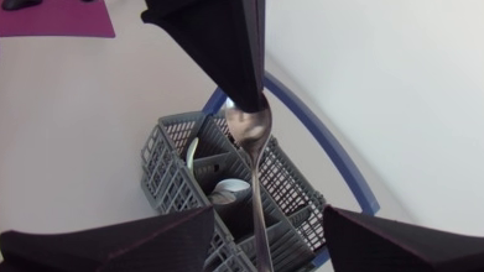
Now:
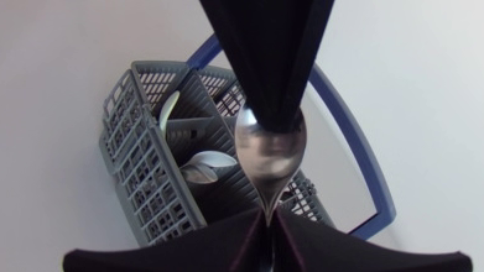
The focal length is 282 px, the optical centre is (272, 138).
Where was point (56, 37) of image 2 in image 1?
[88, 100]
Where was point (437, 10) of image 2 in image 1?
[427, 11]
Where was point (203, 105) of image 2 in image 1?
[221, 144]
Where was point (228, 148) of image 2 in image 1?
[244, 176]
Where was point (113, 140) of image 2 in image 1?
[152, 181]
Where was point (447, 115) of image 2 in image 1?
[454, 110]
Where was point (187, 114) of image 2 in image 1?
[209, 152]
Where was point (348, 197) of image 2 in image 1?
hidden
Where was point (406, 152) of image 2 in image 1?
[421, 152]
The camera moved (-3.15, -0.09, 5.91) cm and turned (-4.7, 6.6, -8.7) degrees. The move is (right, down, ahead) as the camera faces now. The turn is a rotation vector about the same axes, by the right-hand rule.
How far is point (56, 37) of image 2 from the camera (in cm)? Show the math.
Match in image 1: (88, 100)
Lens distortion: too large to triangulate
Estimated depth ~ 28.9 cm
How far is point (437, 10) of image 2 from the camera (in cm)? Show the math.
Match in image 1: (427, 11)
Lens distortion: too large to triangulate
Estimated depth ~ 59.1 cm
